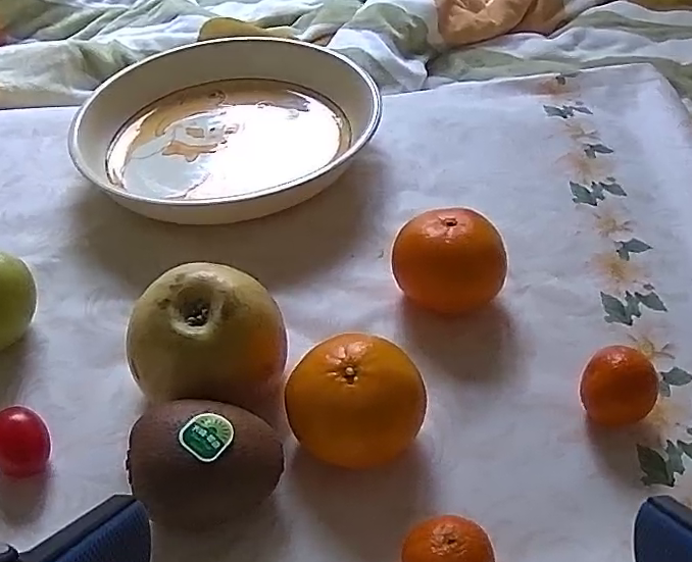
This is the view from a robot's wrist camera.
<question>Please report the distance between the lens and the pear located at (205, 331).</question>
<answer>about 30.3 centimeters</answer>
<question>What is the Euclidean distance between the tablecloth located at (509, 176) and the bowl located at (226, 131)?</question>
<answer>about 18.3 centimeters</answer>
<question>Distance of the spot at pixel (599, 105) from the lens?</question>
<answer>about 51.7 centimeters</answer>
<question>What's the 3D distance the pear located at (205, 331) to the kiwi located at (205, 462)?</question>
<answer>about 5.5 centimeters</answer>
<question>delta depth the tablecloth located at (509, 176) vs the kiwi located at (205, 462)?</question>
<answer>about 18.1 centimeters</answer>
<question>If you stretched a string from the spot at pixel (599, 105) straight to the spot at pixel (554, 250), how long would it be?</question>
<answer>about 17.0 centimeters</answer>
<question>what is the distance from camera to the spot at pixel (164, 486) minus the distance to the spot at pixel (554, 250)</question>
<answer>about -13.3 centimeters</answer>
